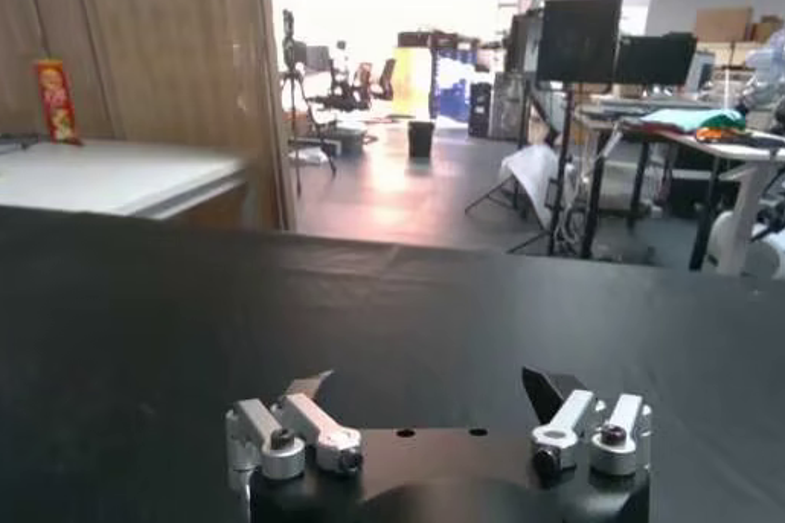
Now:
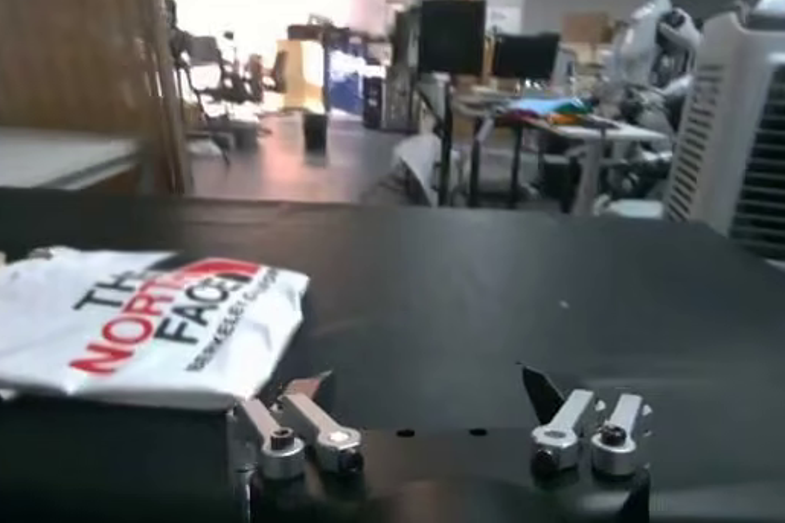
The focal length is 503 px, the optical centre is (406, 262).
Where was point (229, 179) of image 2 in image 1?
[334, 186]
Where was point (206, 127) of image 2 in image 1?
[315, 134]
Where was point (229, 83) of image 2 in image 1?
[339, 91]
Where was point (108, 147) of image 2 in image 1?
[216, 166]
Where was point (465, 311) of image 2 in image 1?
[662, 461]
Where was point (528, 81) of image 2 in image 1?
[656, 87]
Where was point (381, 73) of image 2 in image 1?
[490, 80]
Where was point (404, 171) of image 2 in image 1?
[513, 184]
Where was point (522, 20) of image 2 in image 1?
[647, 20]
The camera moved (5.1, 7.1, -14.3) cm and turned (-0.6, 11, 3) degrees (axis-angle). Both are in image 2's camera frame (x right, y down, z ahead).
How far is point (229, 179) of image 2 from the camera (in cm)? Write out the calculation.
Same point in image 1: (334, 186)
Lens distortion: small
With the camera's turn undone = (334, 186) rotated by (0.6, -11, -3) degrees = (227, 183)
Shift in y = 183 - 179 = 4 px, too small to triangulate
Depth by eye ≈ 406.0 cm
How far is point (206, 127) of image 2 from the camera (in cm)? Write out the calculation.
Same point in image 1: (315, 134)
Lens distortion: small
With the camera's turn undone = (315, 134) rotated by (0.6, -11, -3) degrees = (203, 129)
Shift in x = 203 - 206 = -3 px, too small to triangulate
Depth by eye ≈ 527.4 cm
